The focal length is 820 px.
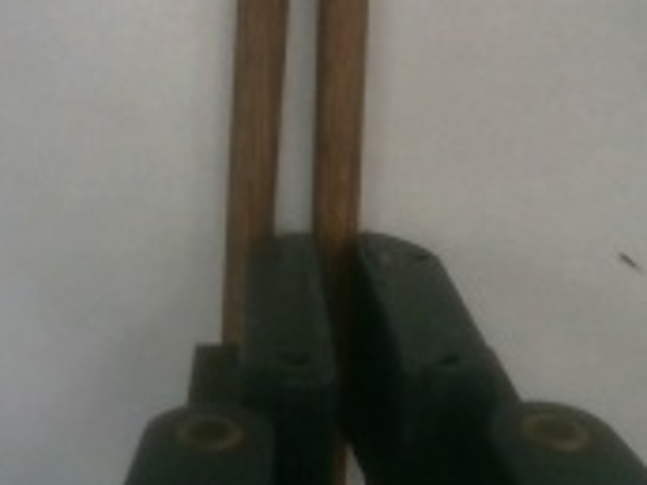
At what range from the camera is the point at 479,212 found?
11.0 cm

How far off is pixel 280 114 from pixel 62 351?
0.146 feet

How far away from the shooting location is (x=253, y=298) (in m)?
0.082

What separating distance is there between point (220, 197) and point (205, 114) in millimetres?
11

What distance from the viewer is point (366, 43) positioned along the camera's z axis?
0.340 ft

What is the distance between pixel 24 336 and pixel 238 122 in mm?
42

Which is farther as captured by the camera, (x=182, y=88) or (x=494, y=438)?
(x=182, y=88)

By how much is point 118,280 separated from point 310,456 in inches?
1.96

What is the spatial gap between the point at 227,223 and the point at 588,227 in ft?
0.156

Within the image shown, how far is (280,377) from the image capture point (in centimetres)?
6.9

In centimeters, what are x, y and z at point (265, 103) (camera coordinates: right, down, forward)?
(-0.7, -1.6, 9.6)

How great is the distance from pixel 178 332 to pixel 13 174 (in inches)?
1.21

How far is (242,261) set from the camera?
10.1 cm

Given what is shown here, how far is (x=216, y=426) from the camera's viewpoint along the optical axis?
6.3 centimetres

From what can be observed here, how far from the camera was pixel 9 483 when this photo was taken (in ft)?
0.365

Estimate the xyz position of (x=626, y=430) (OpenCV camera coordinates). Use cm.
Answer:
(4.1, 2.6, 11.4)

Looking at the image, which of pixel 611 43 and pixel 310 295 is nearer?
pixel 310 295

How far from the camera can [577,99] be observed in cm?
10.9

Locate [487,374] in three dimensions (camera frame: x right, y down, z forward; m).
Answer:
(0.014, 0.011, 0.070)

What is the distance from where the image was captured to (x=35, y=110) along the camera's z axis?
106 millimetres
